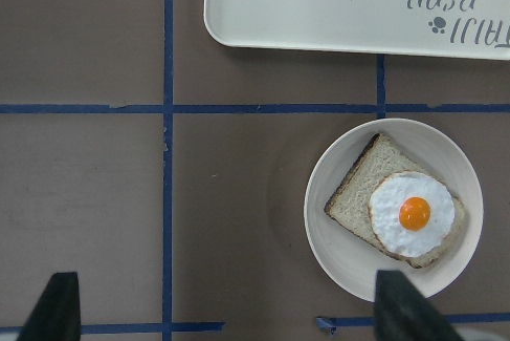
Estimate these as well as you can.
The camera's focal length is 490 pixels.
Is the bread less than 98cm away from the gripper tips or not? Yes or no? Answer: Yes.
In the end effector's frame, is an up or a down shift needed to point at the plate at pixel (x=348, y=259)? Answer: down
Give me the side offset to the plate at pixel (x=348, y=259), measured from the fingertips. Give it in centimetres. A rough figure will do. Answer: right 16
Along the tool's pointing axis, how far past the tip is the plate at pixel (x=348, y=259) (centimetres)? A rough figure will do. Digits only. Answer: 36
